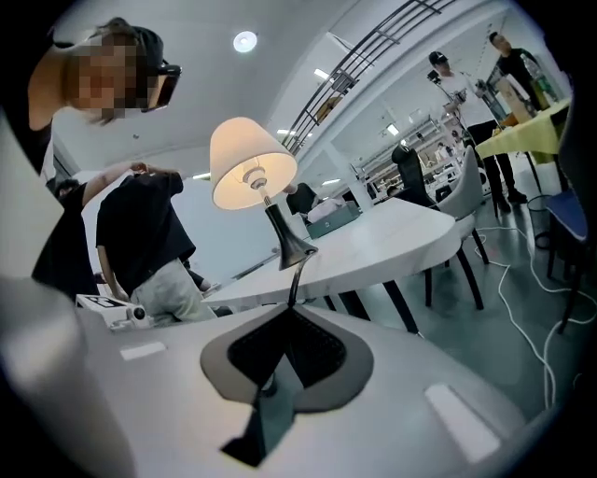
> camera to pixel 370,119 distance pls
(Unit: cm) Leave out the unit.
233.9
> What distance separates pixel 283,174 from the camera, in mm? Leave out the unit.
347
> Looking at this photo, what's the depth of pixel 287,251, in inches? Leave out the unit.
11.3
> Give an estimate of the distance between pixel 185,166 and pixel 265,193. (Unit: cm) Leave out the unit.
716.9
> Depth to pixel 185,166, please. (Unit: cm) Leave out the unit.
487.5
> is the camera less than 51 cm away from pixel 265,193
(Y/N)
Y
